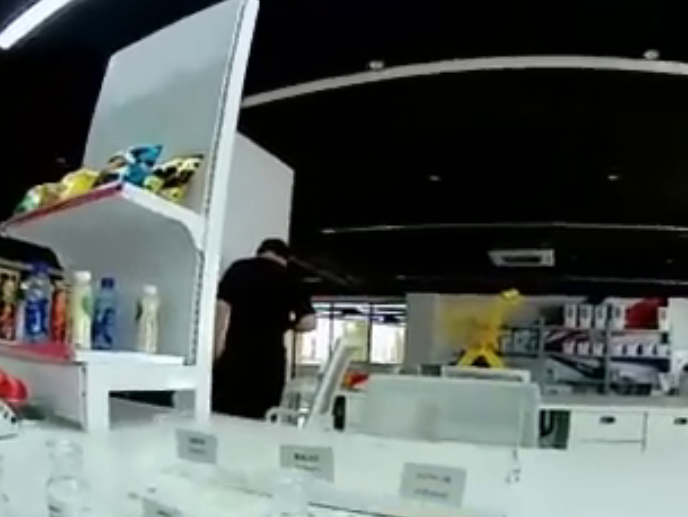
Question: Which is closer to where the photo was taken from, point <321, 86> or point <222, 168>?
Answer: point <222, 168>

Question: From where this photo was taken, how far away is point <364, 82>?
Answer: 3.04 m

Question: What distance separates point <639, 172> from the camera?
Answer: 3.59 m

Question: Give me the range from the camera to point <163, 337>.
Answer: 1.18 m

